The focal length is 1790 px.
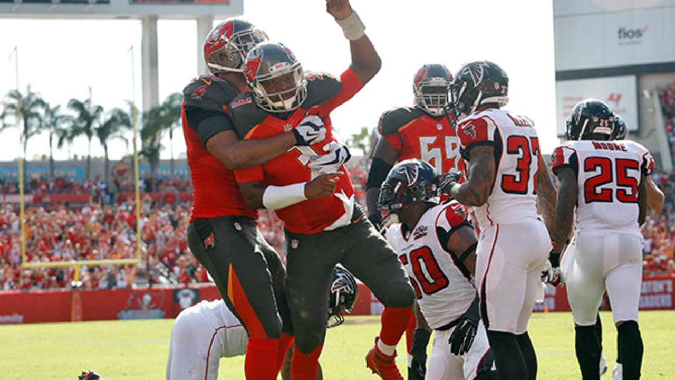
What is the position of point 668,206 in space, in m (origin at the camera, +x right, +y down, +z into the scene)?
(12.70, 0.62, 68.69)

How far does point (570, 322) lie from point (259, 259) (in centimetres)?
2349

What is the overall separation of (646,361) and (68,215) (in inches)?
1728

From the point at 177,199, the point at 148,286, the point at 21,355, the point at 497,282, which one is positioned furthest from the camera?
the point at 177,199

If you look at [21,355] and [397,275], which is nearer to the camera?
[397,275]

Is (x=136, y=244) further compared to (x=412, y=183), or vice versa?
(x=136, y=244)

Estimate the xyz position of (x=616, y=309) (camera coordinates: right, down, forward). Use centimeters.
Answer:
(190, 81, 1217)

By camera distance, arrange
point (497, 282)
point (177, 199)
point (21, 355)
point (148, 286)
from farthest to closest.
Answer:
point (177, 199) > point (148, 286) > point (21, 355) > point (497, 282)

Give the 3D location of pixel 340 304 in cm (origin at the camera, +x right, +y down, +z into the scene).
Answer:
(2, 73, 1150)

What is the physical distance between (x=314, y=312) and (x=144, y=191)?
61659mm

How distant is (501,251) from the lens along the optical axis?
10180 millimetres

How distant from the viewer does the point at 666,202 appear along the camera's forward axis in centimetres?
7031

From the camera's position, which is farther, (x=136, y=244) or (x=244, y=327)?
(x=136, y=244)

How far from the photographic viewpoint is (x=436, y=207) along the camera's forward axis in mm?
11492

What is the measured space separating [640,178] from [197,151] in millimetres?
3651

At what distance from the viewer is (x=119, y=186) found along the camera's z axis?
71687 millimetres

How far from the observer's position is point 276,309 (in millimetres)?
10195

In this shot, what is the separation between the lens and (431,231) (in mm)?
11234

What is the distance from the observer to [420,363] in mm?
12648

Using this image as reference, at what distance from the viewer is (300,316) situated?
10.5m

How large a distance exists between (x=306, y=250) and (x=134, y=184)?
62951mm

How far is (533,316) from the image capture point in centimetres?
3891

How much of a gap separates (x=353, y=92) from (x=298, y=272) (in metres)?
1.25
